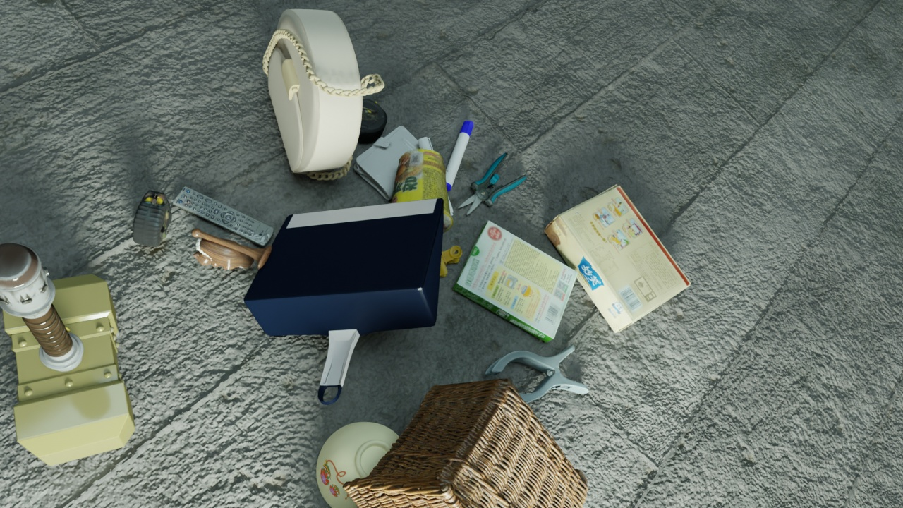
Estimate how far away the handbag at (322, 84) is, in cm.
91.2
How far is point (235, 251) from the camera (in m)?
0.83
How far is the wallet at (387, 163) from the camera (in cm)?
101.5
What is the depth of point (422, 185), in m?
0.91
